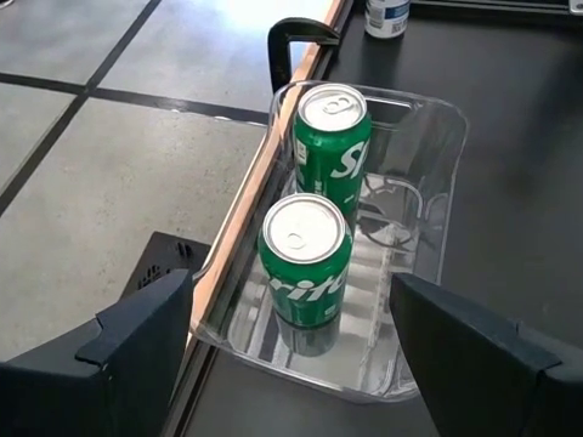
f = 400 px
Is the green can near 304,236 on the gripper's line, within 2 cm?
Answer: No
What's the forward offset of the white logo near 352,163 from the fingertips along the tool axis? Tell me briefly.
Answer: 23.0 cm forward.
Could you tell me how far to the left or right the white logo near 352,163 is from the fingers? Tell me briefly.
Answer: From here, 6.8 cm to the right.
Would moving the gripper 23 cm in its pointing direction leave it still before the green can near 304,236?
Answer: No
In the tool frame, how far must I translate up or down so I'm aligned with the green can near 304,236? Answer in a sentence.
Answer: Move 4.2 cm down.
